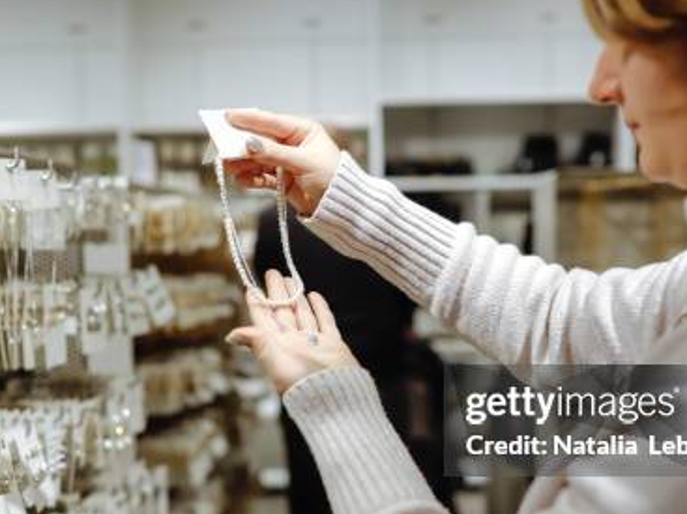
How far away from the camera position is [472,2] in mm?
3764

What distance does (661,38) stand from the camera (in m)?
0.56

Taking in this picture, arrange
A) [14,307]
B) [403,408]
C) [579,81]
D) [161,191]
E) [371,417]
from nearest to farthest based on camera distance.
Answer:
1. [371,417]
2. [14,307]
3. [403,408]
4. [161,191]
5. [579,81]

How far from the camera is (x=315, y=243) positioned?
4.10 ft

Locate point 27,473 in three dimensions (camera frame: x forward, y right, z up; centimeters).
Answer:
(95, -32, -22)

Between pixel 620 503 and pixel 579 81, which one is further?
pixel 579 81

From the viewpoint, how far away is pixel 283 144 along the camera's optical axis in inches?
36.4

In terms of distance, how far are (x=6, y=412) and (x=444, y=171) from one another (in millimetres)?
2556

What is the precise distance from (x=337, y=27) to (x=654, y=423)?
333 cm

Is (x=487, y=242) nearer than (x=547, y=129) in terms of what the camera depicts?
Yes

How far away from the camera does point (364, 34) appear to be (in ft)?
12.3

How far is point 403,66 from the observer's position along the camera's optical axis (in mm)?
3753

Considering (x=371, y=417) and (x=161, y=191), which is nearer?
(x=371, y=417)

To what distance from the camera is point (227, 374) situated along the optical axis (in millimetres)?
2433

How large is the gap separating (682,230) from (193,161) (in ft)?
7.84

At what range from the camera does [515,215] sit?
2.13m

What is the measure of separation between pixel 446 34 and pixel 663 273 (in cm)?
301

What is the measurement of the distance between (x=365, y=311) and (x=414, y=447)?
362 mm

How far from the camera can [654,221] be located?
5.99ft

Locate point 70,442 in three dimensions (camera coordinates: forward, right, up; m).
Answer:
(1.14, -0.33, -0.23)

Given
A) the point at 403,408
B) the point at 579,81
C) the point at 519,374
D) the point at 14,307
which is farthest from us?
the point at 579,81

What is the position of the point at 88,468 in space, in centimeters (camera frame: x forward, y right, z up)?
(126, -34, -28)

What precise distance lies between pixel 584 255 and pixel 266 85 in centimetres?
226
